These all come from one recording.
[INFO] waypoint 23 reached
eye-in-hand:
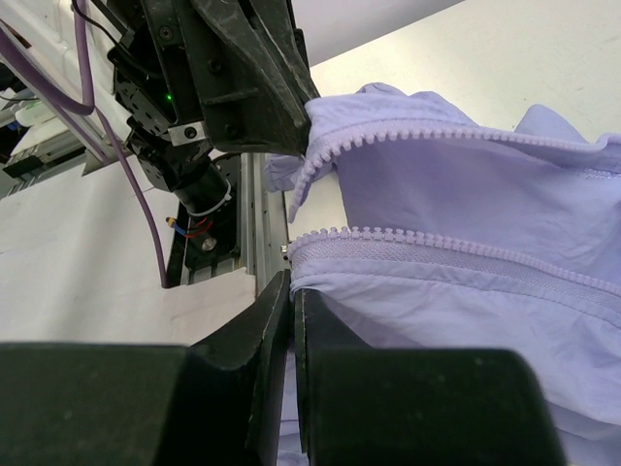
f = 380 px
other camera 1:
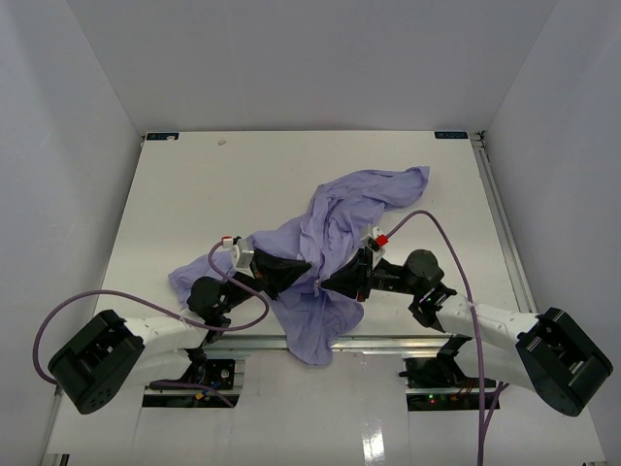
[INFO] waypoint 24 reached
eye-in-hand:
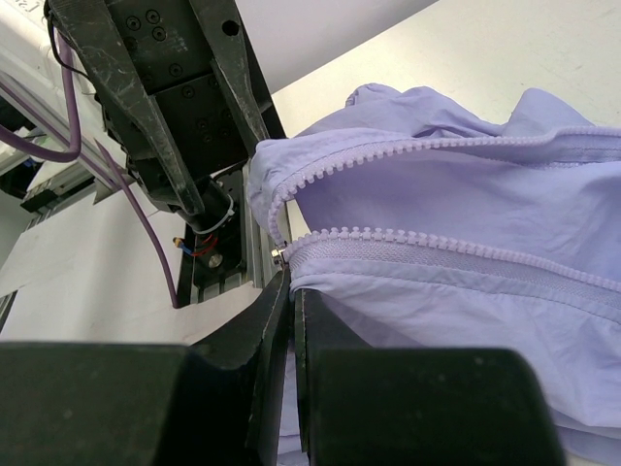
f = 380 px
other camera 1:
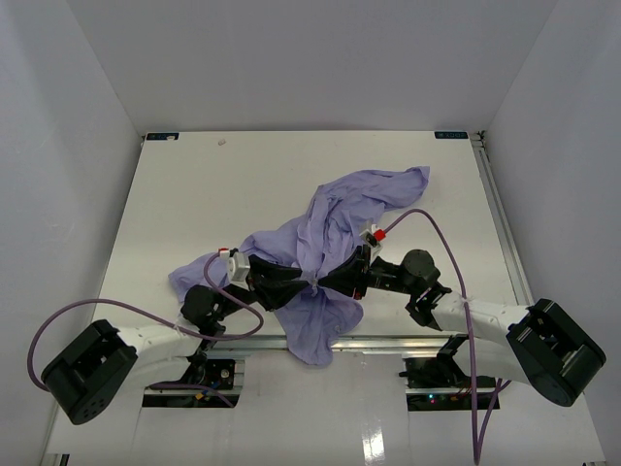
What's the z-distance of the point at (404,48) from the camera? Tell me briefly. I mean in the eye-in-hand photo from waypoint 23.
I'd say 59.5 centimeters.
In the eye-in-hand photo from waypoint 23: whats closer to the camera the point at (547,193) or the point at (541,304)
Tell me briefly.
The nearer one is the point at (541,304).
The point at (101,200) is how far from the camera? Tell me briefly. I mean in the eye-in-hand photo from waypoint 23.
Around 65.3 centimeters.
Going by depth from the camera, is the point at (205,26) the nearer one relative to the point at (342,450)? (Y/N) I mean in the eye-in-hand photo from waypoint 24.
N
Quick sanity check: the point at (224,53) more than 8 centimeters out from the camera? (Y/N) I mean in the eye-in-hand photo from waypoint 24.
Y
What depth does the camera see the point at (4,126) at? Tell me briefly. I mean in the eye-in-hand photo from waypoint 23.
It's about 108.5 centimeters away.
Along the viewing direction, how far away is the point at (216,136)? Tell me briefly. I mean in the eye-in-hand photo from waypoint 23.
Close to 18.5 centimeters.
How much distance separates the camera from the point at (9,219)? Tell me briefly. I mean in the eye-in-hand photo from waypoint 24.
Around 100.0 centimeters.
